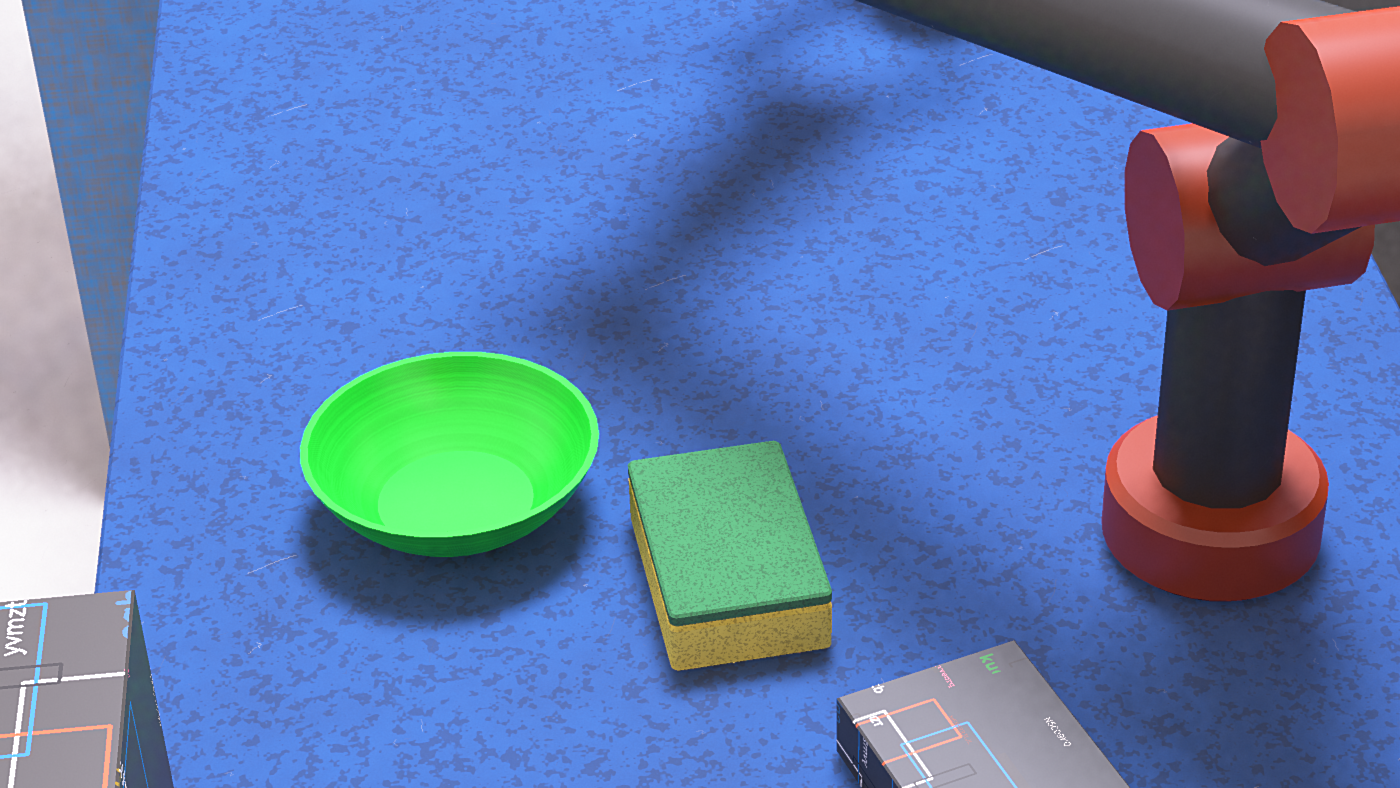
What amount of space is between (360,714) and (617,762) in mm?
101

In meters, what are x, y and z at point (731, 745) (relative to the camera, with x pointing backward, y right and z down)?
(-1.023, 0.012, 0.129)

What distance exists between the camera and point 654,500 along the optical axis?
3.578 ft

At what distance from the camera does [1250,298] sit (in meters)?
1.01

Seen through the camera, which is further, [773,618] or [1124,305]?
[1124,305]

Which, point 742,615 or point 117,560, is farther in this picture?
point 117,560

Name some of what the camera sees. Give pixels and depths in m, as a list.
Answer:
- sponge (729,555): 1.063 m

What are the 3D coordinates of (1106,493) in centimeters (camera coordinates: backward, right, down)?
(-109.3, 16.0, 3.9)

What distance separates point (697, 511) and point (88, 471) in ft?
4.89

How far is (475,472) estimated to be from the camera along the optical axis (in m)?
1.15

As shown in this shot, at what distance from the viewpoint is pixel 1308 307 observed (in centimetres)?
123.1

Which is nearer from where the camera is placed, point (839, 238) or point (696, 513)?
point (696, 513)

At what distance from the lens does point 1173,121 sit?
1.36m

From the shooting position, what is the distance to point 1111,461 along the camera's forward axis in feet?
3.60

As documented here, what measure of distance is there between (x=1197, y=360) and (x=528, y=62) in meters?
0.50

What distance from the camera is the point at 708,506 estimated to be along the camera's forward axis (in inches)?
42.78

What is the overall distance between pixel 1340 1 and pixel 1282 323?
83.8 centimetres

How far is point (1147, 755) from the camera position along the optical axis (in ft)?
3.33
